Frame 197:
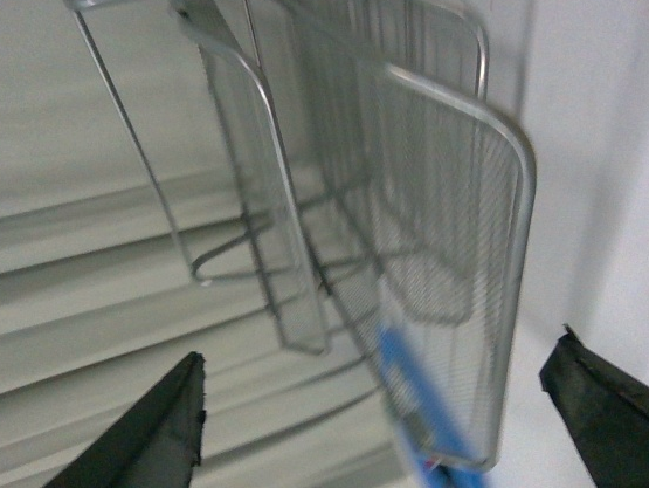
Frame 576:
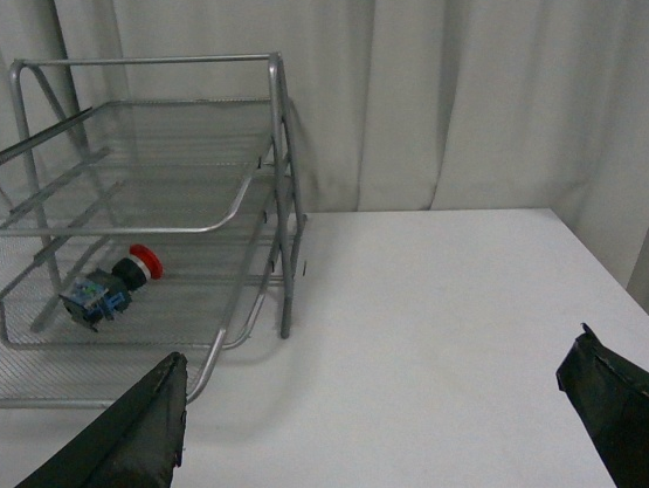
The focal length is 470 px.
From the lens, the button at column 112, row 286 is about 382 millimeters away.
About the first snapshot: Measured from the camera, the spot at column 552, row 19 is 285 millimeters away.
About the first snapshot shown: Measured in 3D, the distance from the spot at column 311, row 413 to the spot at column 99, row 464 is 932 millimeters.
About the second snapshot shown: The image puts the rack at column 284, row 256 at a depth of 499 millimeters.
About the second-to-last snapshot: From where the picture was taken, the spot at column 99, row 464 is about 67 millimeters away.
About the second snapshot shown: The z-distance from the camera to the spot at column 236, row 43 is 613 millimeters.
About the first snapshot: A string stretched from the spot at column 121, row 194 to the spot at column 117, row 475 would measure 578 millimeters.
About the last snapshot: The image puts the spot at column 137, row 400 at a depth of 81 millimeters.
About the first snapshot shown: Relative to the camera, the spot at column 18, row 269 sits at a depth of 588 millimeters.
